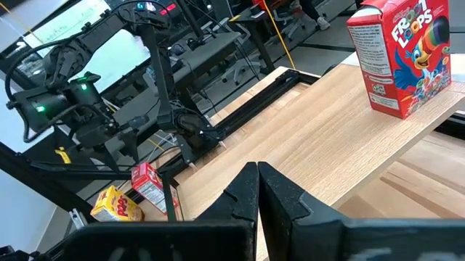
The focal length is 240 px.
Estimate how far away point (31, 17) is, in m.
2.855
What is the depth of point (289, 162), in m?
0.300
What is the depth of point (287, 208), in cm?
6.4
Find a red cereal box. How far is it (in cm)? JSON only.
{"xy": [397, 27], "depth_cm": 21.0}
